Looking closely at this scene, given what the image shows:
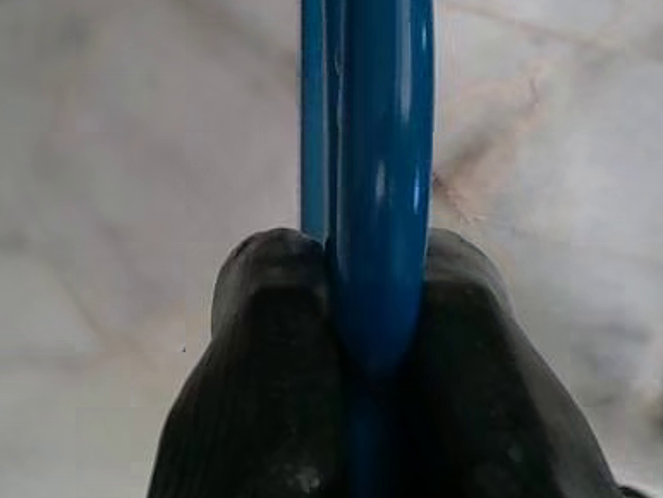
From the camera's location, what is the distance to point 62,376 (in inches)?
27.21

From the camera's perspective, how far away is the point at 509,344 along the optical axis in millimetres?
66

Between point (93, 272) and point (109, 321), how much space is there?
0.191ft

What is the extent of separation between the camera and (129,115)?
2.554 feet

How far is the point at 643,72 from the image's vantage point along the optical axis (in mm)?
757

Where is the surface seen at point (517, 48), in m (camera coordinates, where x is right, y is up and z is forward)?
(0.206, 0.221, 0.766)

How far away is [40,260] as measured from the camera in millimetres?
733

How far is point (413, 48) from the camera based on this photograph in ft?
0.213

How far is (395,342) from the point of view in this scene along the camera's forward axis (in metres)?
0.067

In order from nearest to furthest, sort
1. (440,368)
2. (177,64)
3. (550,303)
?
(440,368), (550,303), (177,64)

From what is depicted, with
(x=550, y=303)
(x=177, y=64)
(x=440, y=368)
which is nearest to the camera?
(x=440, y=368)

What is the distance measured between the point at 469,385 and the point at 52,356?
70.9 cm

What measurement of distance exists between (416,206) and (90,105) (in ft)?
2.599

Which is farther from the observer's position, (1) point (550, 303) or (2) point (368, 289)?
(1) point (550, 303)

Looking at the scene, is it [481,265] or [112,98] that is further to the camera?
[112,98]

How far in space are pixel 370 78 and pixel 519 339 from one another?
0.094ft

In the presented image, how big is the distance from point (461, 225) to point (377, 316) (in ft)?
2.164

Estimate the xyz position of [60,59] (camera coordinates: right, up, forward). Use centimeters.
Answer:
(-32.2, 22.6, 80.3)

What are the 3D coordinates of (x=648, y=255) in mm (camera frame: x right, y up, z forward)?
(316, -6, 707)

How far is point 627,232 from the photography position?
28.06 inches

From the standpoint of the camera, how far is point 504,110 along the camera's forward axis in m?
0.746

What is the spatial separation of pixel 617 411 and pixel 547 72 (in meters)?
0.357

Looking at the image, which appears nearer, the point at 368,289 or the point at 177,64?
the point at 368,289
